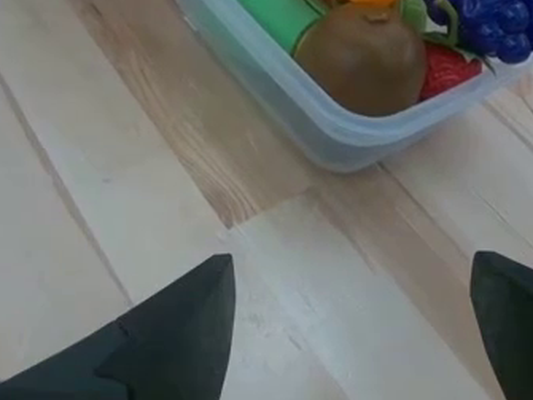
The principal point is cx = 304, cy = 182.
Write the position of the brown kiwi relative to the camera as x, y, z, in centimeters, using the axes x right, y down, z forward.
[1.9, -4.7, 18.5]
